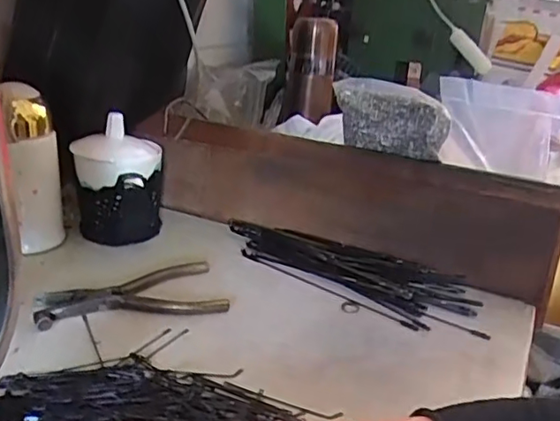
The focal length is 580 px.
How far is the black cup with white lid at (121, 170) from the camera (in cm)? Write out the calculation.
Edges: (115, 111), (115, 246)
Actual size across the view ≈ 14.2 cm
Apparent size = 246 − 111 = 135 px
Depth = focal length × actual size ÷ apparent size = 580 × 14.2 ÷ 135 = 61.0 cm
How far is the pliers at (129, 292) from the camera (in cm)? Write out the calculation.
Edges: (33, 321), (229, 301)
Actual size across the view ≈ 17.5 cm
Apparent size = √((229 − 33)² + (321 − 301)²) = 197 px
Depth = focal length × actual size ÷ apparent size = 580 × 17.5 ÷ 197 = 51.5 cm
